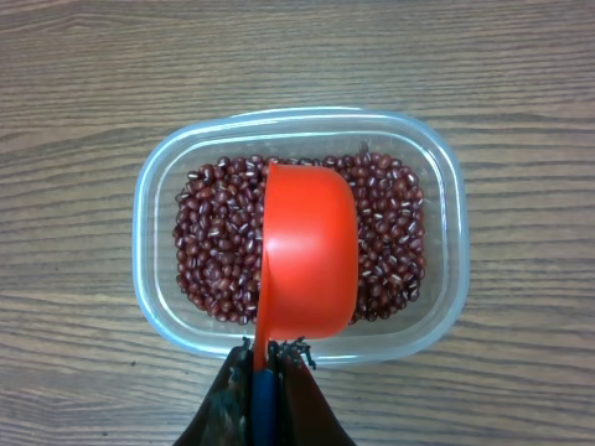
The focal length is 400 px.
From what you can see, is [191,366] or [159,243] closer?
[159,243]

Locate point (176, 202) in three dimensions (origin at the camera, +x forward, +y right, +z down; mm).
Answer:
(221, -68, -11)

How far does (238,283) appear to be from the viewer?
21.5 cm

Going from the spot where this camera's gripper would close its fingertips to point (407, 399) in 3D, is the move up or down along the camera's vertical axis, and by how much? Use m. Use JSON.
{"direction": "down", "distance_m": 0.073}

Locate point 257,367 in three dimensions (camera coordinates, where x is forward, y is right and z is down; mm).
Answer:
(80, -8, 29)

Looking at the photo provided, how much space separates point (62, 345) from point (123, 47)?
0.218 metres

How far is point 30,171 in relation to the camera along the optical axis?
11.26 inches

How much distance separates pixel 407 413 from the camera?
0.811 feet

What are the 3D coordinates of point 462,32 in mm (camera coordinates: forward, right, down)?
(263, 106, -123)

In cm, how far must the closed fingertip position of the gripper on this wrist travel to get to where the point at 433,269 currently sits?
13.2

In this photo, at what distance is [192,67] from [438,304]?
22.2 centimetres

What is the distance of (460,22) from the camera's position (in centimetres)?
26.4

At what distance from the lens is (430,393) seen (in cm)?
24.7

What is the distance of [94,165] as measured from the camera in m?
0.281

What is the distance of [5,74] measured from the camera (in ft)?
0.968

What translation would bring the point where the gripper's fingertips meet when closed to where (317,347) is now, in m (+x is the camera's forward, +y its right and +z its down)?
(0.090, 0.015, 0.023)

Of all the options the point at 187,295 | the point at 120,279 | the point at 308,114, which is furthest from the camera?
the point at 120,279

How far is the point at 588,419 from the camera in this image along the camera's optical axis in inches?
9.36

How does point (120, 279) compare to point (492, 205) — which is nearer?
point (492, 205)

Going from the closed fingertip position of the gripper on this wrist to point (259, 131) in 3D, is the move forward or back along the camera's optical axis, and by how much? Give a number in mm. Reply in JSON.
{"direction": "forward", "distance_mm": 104}

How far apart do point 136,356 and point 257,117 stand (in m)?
0.182

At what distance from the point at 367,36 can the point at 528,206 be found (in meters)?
0.149

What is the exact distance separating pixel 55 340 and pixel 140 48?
0.714 ft

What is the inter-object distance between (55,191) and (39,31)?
0.415ft

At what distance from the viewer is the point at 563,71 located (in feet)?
0.837

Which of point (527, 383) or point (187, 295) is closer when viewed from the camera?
point (187, 295)

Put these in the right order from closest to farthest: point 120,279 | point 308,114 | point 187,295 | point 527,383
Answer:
1. point 308,114
2. point 187,295
3. point 527,383
4. point 120,279
